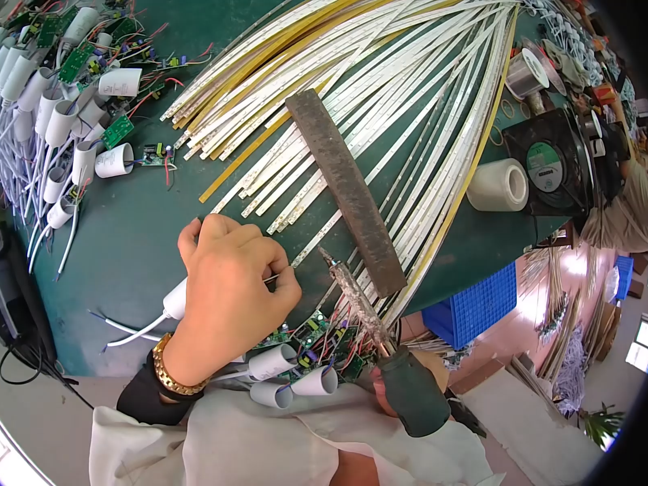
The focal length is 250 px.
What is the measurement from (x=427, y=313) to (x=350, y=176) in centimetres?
101.2

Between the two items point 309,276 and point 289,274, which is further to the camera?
point 309,276

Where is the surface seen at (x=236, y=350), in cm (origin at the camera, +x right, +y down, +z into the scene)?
(-6.2, 8.0, 16.4)

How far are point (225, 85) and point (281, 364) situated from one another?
27.5 cm

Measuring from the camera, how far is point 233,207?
0.727 feet

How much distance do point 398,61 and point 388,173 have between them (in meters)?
0.14

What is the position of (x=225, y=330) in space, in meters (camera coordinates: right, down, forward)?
(-0.066, 0.062, 0.156)

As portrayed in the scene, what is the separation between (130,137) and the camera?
195 millimetres

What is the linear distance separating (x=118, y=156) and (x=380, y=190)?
0.27 meters

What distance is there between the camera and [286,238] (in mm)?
231

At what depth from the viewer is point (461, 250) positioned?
10.27 inches

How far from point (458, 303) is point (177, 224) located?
0.92m

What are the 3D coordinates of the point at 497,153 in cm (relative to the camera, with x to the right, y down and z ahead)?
(23.3, -11.3, 25.4)

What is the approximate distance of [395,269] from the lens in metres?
0.23

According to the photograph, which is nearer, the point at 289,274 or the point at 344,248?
the point at 289,274

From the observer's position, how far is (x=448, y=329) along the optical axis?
0.87 metres

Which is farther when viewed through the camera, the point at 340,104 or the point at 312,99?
the point at 340,104

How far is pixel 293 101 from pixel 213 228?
0.14 metres

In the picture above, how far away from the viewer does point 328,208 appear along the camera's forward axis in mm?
234

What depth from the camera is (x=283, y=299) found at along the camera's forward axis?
194mm

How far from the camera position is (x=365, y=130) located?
230 mm
